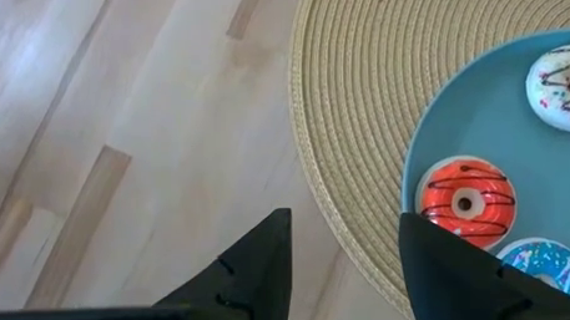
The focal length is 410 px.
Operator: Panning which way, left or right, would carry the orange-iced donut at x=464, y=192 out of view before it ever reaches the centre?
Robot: left
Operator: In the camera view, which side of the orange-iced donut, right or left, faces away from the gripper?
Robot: right
